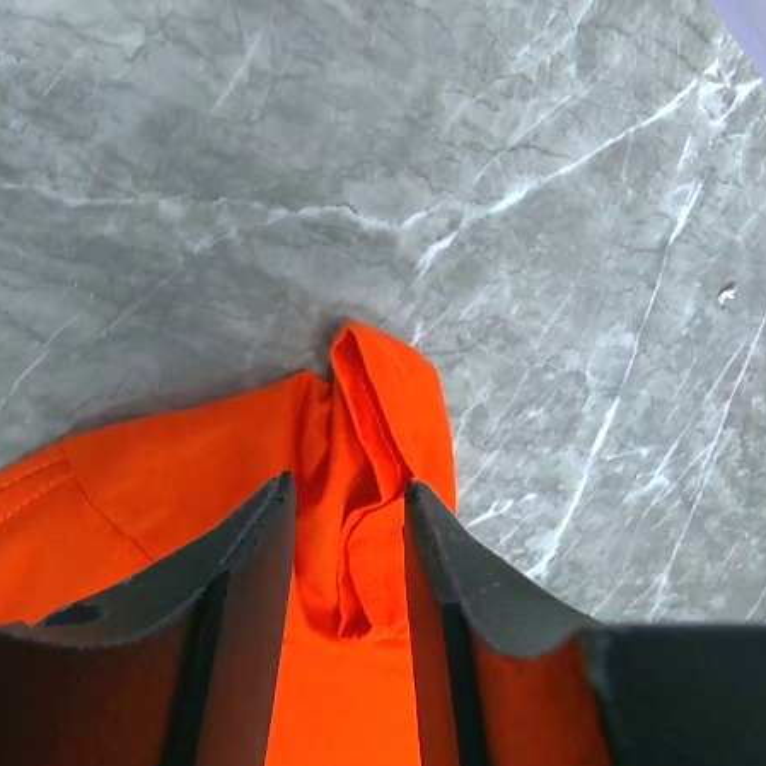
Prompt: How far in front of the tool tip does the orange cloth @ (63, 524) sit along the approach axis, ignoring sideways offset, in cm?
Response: 2.6 centimeters

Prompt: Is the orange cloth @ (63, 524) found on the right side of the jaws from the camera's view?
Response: no

